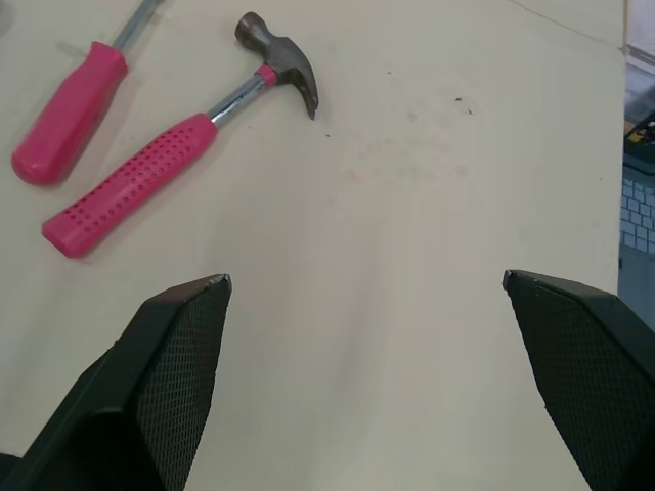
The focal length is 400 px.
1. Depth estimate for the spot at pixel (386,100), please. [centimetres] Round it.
27 centimetres.
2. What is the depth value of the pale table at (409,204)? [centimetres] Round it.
26 centimetres from the camera.
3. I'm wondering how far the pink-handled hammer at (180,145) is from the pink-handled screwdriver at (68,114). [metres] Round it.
Estimated: 0.06 metres.
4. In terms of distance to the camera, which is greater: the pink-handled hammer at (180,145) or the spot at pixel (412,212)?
Farther: the spot at pixel (412,212)
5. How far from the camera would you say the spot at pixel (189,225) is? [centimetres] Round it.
22 centimetres.
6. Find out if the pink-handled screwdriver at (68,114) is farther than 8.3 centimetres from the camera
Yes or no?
yes
